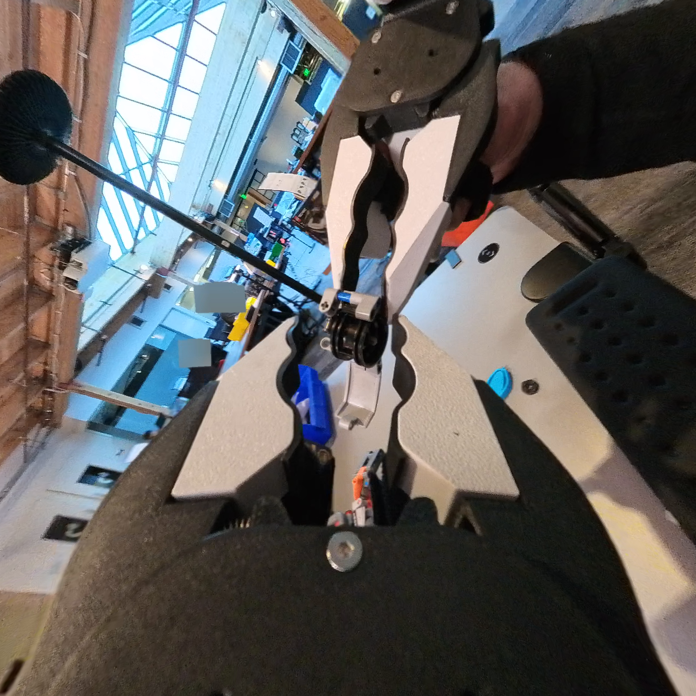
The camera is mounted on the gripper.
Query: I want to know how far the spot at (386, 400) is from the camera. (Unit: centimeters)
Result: around 49.4 centimeters
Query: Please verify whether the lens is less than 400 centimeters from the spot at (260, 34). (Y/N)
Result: N
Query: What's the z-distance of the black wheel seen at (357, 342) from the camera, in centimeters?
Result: around 14.7 centimeters
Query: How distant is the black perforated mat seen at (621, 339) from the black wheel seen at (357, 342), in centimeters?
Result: around 23.8 centimeters
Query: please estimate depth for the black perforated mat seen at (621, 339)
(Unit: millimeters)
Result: around 239 millimeters
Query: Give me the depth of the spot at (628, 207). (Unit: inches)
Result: around 42.5 inches
